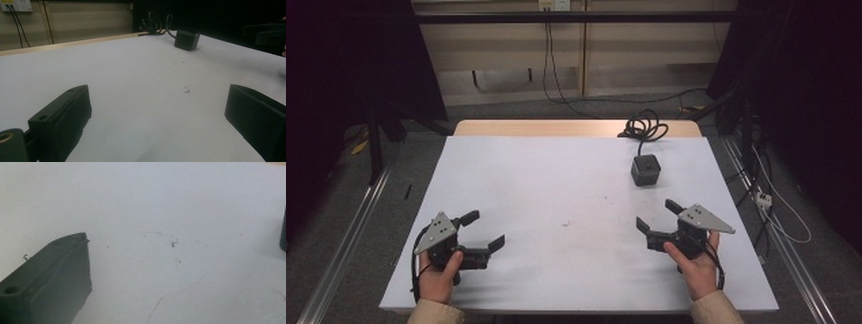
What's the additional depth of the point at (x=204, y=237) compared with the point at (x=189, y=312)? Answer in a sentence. The point at (x=204, y=237) is more remote from the camera than the point at (x=189, y=312) by 6.1 cm.
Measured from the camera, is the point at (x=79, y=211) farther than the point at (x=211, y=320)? Yes
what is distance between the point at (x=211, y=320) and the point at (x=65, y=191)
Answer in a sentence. Measured point to point, the point at (x=211, y=320) and the point at (x=65, y=191) are 26.5 cm apart.
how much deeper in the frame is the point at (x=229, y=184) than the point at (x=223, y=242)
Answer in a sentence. The difference in camera distance, the point at (x=229, y=184) minus the point at (x=223, y=242), is 8.6 cm.
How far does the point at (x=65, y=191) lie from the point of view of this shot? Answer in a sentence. The camera depth at the point at (x=65, y=191) is 36.6 cm.
